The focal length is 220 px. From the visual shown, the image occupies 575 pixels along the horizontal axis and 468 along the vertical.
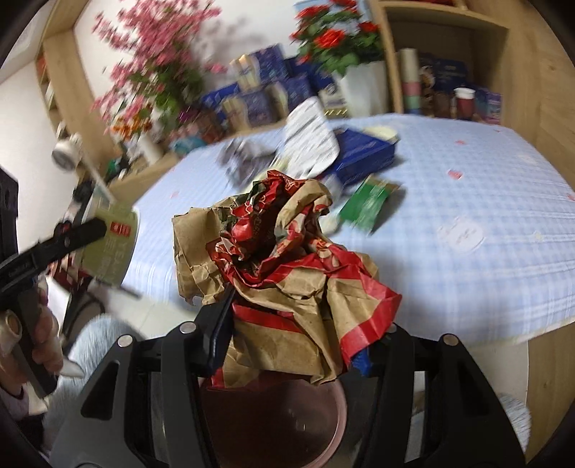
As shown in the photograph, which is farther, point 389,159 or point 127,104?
point 127,104

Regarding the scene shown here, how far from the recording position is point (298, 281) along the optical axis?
0.312 ft

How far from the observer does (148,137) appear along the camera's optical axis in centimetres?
102.8

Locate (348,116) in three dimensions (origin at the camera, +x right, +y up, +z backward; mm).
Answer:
(209, 394, -675)

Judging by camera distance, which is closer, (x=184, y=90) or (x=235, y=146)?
(x=235, y=146)

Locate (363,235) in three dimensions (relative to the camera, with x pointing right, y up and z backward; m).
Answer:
(0.088, -0.005, -0.247)

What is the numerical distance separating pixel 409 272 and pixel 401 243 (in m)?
0.040

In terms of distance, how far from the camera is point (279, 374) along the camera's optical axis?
88 millimetres

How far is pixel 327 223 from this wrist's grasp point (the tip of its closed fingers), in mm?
160

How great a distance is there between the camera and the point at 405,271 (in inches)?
7.73

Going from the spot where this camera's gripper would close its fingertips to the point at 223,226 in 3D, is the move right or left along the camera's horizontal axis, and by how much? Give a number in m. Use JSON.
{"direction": "left", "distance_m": 0.039}

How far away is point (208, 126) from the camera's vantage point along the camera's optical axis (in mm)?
831

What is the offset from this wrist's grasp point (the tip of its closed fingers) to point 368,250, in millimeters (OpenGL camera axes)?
(86, 15, -100)

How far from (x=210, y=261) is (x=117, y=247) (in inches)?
3.81

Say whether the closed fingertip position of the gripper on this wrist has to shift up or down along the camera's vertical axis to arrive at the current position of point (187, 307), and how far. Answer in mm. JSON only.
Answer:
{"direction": "down", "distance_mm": 67}

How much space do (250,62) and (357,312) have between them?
0.930 meters

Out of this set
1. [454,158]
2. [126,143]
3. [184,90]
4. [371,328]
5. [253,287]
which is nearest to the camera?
[371,328]

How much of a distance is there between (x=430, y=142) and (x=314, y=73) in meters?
0.583

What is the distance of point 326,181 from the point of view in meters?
0.288

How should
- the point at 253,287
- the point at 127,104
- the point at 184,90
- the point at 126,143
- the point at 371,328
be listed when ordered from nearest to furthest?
the point at 371,328 → the point at 253,287 → the point at 127,104 → the point at 184,90 → the point at 126,143

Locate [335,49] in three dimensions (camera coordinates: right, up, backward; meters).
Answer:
(0.123, 0.475, -0.427)

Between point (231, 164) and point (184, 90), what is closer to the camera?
point (231, 164)

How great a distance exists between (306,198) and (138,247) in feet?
1.380

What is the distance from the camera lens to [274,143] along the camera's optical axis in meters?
0.560

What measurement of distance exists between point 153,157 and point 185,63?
0.596 meters

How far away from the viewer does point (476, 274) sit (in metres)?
0.161

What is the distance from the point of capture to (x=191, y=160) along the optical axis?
27.46 inches
